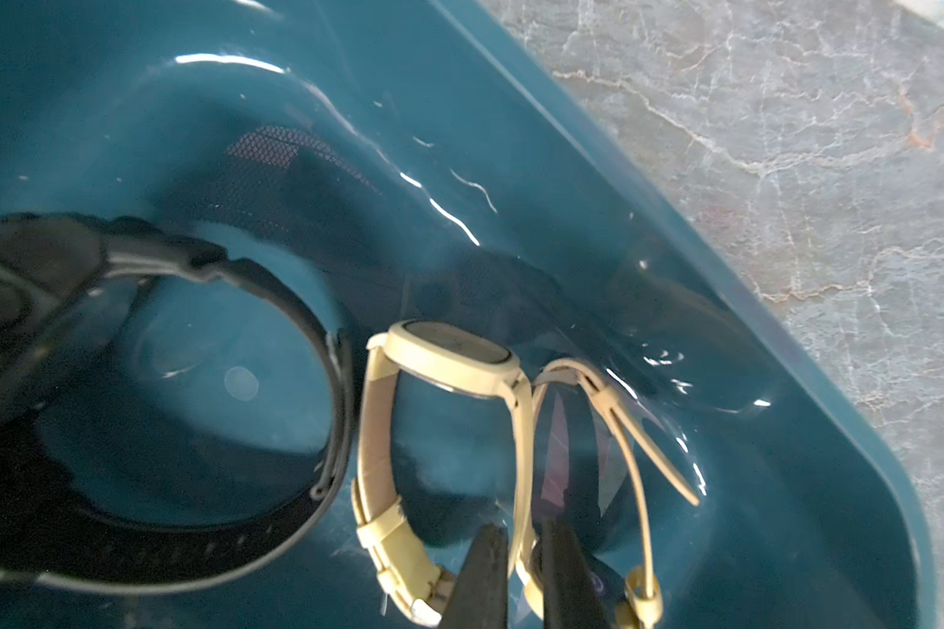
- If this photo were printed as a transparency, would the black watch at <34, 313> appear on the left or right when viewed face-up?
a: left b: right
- a: left
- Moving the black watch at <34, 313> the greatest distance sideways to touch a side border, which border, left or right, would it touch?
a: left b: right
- b: right
